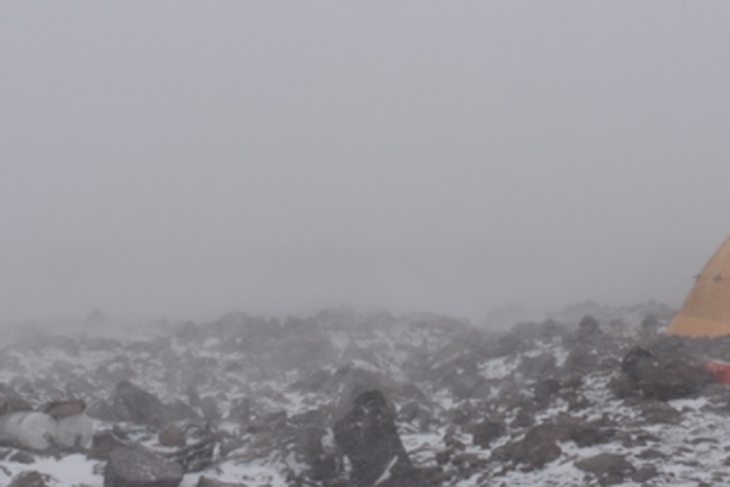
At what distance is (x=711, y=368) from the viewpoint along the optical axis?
352 inches

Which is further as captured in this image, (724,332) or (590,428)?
(724,332)

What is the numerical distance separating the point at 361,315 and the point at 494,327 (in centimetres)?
372

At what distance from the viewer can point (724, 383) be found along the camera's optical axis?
8.71 meters

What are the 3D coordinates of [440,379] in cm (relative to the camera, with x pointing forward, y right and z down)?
(1318, 129, 235)

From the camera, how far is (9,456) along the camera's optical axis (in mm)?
7771

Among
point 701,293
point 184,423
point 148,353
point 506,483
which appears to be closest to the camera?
point 506,483

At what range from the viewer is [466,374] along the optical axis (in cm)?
1275

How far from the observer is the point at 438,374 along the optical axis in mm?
13380

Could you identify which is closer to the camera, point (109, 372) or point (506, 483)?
point (506, 483)

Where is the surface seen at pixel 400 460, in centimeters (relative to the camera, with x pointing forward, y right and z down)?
(748, 34, 214)

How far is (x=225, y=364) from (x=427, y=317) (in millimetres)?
7059

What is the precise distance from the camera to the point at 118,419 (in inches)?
425

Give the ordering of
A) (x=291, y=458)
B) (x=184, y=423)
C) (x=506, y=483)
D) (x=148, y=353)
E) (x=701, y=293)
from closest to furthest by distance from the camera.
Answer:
(x=506, y=483) → (x=291, y=458) → (x=184, y=423) → (x=701, y=293) → (x=148, y=353)

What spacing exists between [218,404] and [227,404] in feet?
0.48

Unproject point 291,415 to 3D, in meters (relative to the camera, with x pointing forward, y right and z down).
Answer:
(11.42, -1.12, 2.62)

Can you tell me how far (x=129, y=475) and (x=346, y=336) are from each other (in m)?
11.0

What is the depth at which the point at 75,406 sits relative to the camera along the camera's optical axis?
8884 mm

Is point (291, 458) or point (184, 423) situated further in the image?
point (184, 423)

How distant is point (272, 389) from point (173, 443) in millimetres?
4777

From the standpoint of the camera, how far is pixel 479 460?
26.2 ft

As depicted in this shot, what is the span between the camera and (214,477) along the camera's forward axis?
8250 mm

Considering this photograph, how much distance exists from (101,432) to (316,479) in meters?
3.02
